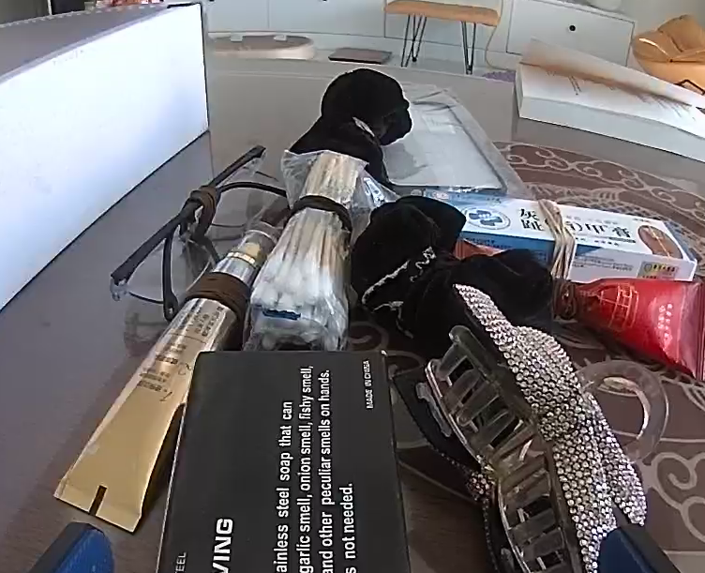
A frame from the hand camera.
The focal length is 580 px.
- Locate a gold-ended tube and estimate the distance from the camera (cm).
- (x=160, y=399), 17.5 centimeters
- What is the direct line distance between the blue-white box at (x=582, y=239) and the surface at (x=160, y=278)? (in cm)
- 19.5 centimeters.
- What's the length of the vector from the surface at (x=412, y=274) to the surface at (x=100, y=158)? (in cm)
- 18.6 centimeters.
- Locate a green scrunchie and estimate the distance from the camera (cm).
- I'd need a view that shows the green scrunchie, and this one doesn't.
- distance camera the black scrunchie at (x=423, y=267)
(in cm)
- 21.1 centimeters.
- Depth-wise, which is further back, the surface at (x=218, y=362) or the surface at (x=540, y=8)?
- The surface at (x=540, y=8).
